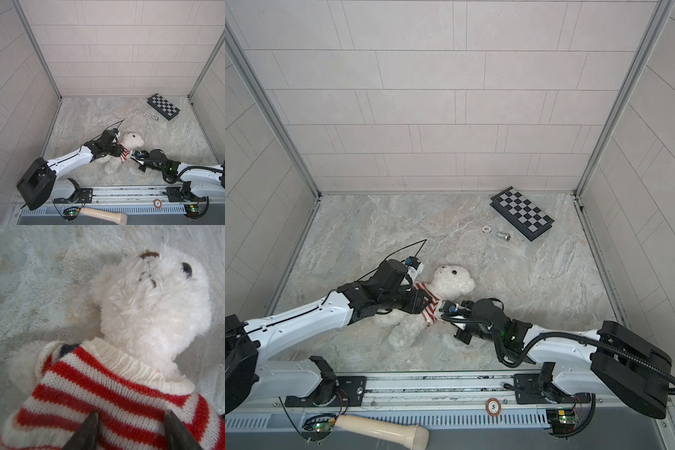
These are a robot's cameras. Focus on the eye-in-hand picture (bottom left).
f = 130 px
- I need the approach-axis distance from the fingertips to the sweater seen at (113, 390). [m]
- about 0.007 meters
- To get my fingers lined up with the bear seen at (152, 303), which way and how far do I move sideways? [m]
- right: 0.018 meters
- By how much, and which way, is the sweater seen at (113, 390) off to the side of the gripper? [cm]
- left: 1.2 centimeters
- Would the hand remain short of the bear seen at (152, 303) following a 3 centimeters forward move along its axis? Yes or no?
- yes
